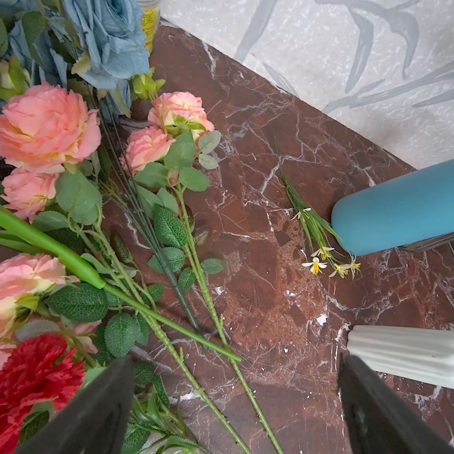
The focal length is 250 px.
[request] Which way could the red flower seen at (34,380) slide in the image and risk hitting the white vase, left or right?
[reply] right
[request] To slide the red flower seen at (34,380) toward the white vase, which way do I push it, right or left, from the camera's view?
[reply] right
[request] If both were identical tools, which would look larger to this wrist camera, the white vase or the red flower seen at (34,380)?
[reply] the red flower
